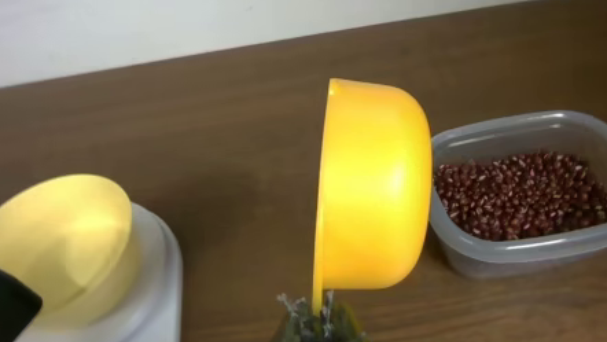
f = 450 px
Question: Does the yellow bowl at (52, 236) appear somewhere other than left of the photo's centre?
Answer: No

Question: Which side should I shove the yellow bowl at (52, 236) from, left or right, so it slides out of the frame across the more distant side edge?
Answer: Left

